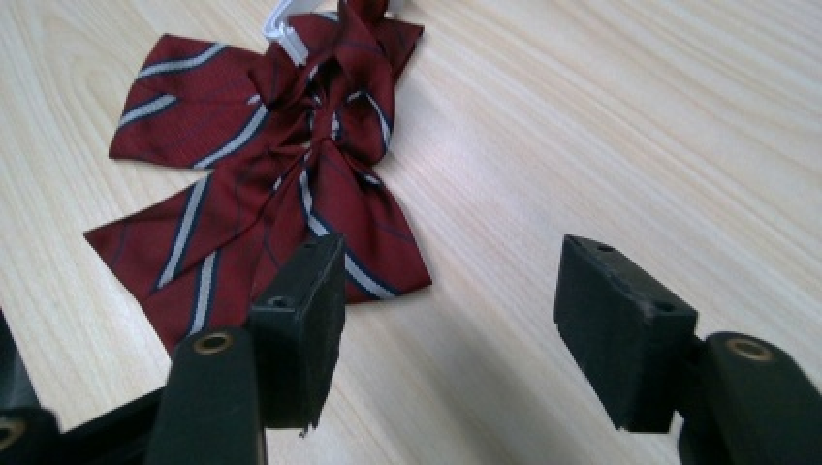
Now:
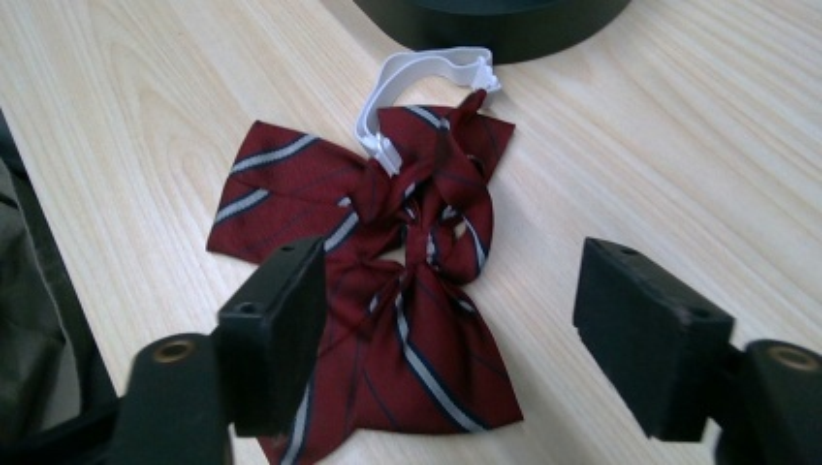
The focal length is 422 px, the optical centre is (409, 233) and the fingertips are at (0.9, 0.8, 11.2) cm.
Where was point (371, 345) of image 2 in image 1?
[274, 222]
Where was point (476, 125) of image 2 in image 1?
[385, 27]
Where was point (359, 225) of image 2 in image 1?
[267, 118]
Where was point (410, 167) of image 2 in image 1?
[316, 57]
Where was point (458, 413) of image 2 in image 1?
[364, 278]
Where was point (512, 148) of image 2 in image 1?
[421, 48]
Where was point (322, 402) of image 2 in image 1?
[225, 286]
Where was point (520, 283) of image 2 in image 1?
[429, 163]
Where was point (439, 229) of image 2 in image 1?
[344, 110]
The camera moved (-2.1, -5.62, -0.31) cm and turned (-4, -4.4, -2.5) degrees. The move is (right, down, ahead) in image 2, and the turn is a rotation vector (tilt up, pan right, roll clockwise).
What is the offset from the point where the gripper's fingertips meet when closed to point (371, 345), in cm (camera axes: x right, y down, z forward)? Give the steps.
Same point in image 1: (274, 222)
Lens distortion: small
With the camera's turn undone = (274, 222) rotated by (4, 4.4, 2.5) degrees = (310, 188)
Disparity in y = 188 - 345 = -157 px
Pixels from centre = 188 - 233 = -45 px
Depth = (focal length · move down - pixels from centre · move ahead) / disparity = (422 · (-5.62) - (-45) · (-0.31)) / (-157) = (-2371.64 - 13.95) / (-157) = -2385.59 / (-157) = 15.2 cm
Right of the camera = (x - centre x) · depth / focal length = (371 - 409) · 15.2 / 422 = -1.4 cm
Down from the camera = (y - centre y) · depth / focal length = (345 - 233) · 15.2 / 422 = 4.0 cm
Offset = (right, down, depth) - fingertips = (-1.4, 4.0, 15.2) - (0.9, 0.8, 11.2) = (-2.3, 3.2, 4.0) cm
Between the fingers? no
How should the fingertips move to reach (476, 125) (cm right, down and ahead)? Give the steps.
Same point in image 1: (385, 27)
Lens distortion: small
With the camera's turn undone = (385, 27) rotated by (4, 4.4, 2.5) degrees = (427, -11)
Disparity in y = -11 - 125 = -136 px
Pixels from centre = -11 - 233 = -244 px
Depth = (focal length · move down - pixels from centre · move ahead) / disparity = (422 · (-5.62) - (-244) · (-0.31)) / (-136) = (-2371.64 - 75.64) / (-136) = -2447.28 / (-136) = 18.0 cm
Right of the camera = (x - centre x) · depth / focal length = (476 - 409) · 18.0 / 422 = 2.9 cm
Down from the camera = (y - centre y) · depth / focal length = (125 - 233) · 18.0 / 422 = -4.6 cm
Offset = (right, down, depth) - fingertips = (2.9, -4.6, 18.0) - (0.9, 0.8, 11.2) = (2.0, -5.4, 6.8) cm
Between the fingers? no
